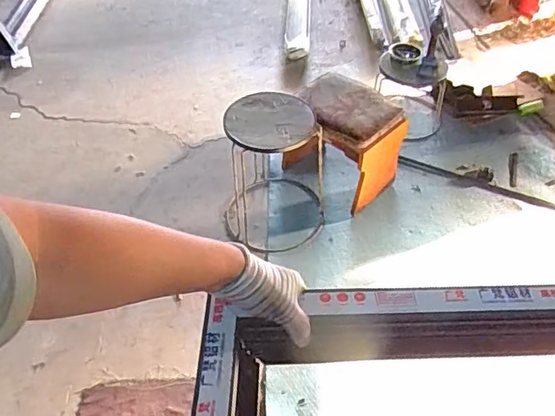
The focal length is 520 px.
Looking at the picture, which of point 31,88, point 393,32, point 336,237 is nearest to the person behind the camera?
point 336,237

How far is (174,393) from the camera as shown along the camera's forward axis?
4.807 ft

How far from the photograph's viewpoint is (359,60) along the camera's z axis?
102.40 inches

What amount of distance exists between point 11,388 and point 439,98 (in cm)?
187.6

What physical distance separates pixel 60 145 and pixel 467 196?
164.0 centimetres

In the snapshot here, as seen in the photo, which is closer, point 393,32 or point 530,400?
point 530,400

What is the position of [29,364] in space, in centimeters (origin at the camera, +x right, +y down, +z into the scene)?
(-71.8, 45.2, 154.4)

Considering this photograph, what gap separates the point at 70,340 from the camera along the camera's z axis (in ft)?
5.294

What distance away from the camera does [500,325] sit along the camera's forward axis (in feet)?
1.934

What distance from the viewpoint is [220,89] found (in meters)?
2.402

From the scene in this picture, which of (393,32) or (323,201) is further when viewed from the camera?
(393,32)

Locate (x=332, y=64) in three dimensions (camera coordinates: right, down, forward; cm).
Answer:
(28.3, -73.9, 265.8)

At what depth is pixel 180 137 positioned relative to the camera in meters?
2.251

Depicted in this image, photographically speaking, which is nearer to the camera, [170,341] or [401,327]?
[401,327]

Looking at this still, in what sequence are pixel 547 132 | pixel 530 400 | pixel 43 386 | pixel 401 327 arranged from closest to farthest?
pixel 401 327 < pixel 530 400 < pixel 43 386 < pixel 547 132

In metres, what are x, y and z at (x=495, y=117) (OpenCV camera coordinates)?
(0.920, -0.383, 2.149)

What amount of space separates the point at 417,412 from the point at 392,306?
37.34 inches

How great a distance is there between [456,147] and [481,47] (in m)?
0.874

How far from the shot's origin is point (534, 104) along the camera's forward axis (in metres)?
2.214

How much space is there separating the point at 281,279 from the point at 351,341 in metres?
0.113

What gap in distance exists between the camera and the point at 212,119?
230.2cm

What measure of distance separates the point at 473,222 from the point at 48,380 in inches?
57.20

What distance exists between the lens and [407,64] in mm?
2079
